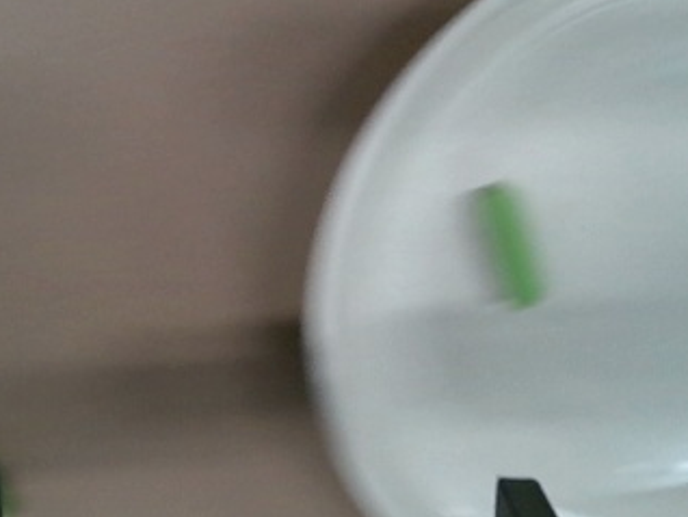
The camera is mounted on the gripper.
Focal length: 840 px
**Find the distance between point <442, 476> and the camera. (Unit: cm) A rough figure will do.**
23 cm

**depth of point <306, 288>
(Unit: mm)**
224 mm

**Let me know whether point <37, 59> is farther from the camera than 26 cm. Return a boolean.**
false

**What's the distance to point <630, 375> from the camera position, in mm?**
232 mm

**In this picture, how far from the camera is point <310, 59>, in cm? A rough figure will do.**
20 cm

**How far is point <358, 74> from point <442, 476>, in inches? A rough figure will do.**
4 in

